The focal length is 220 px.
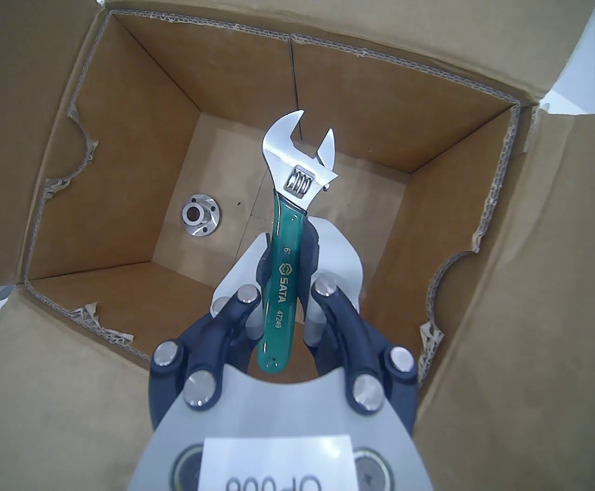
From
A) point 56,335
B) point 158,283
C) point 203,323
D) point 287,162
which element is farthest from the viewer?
point 158,283

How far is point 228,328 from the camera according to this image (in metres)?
0.075

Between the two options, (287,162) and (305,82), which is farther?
(305,82)

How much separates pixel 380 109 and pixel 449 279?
0.448ft

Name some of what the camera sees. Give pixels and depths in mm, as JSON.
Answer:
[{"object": "adjustable wrench", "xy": [298, 186], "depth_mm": 120}, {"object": "box", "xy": [465, 153], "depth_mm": 161}, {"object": "small round metal flange", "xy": [201, 215], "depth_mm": 282}]

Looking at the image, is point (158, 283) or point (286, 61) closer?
point (286, 61)

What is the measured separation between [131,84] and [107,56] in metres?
0.034

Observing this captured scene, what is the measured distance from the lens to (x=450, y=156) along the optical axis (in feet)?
0.603

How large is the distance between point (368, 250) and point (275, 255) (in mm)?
184

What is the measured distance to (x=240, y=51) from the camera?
15.4cm

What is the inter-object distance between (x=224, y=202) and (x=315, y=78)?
188 millimetres

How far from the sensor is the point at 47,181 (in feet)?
0.531

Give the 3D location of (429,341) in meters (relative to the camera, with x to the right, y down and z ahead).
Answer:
(0.087, 0.064, 0.134)

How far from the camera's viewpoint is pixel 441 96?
13.5 cm

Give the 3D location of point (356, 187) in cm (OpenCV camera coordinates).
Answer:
(8.2, -6.3, 27.6)

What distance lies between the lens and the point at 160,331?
0.603 ft

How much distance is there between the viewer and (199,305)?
24.9 centimetres

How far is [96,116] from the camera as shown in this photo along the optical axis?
182mm
